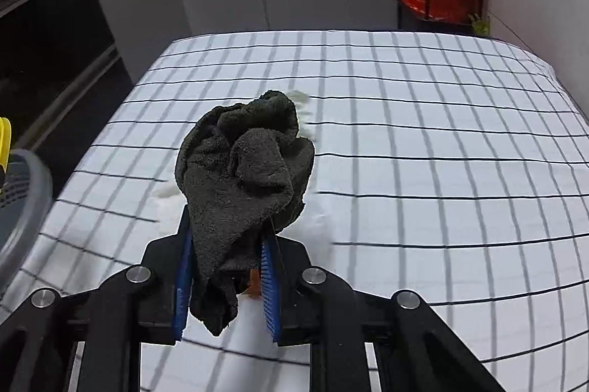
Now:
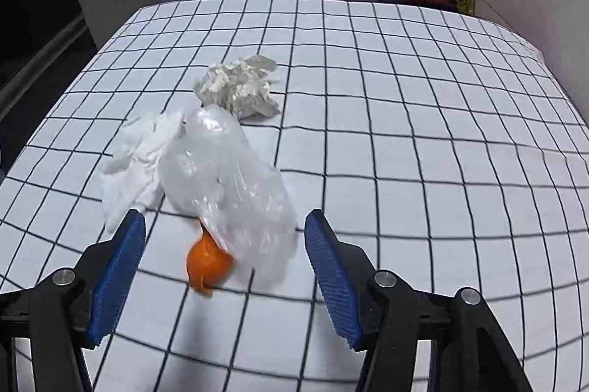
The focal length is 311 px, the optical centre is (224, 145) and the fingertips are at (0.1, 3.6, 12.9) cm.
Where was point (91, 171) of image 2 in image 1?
[144, 195]
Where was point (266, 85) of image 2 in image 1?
[300, 116]
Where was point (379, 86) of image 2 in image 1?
[401, 114]
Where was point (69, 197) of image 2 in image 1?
[126, 218]
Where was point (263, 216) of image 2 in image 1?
[304, 232]
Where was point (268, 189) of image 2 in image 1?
[307, 209]
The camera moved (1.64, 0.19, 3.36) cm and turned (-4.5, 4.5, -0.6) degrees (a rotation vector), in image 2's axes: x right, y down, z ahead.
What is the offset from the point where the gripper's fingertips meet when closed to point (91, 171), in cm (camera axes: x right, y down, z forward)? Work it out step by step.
Match in image 1: (144, 195)
Lens distortion: too large to triangulate
Depth by eye ≈ 25.9 cm
Right of the camera ≈ -11.9 cm
Down from the camera ≈ 2.3 cm
Offset = (right, down, depth) - fingertips = (-11.9, 2.3, 25.9) - (0.1, 3.6, 12.9) = (-12.0, -1.3, 13.0) cm
Would closing now pinch that exact spot? no
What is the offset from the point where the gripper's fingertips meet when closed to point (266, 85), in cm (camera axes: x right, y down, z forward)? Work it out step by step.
Match in image 1: (300, 116)
Lens distortion: too large to triangulate
Depth by eye ≈ 25.1 cm
Right of the camera = (x - centre x) · depth / focal length = (266 - 224) · 25.1 / 311 = 3.4 cm
Down from the camera = (y - centre y) · depth / focal length = (85 - 145) · 25.1 / 311 = -4.8 cm
Offset = (right, down, depth) - fingertips = (3.4, -4.8, 25.1) - (0.1, 3.6, 12.9) = (3.3, -8.4, 12.2) cm
Would closing now pinch that exact spot? no
